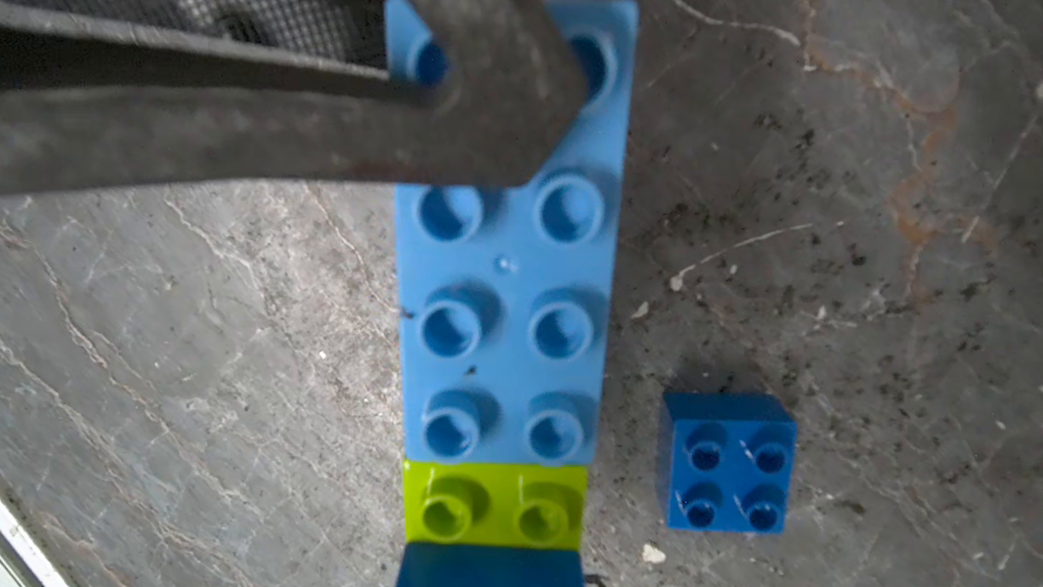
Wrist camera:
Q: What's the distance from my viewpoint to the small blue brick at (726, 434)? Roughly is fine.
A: It's about 15 centimeters away.
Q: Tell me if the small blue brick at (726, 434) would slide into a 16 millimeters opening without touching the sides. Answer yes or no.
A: No
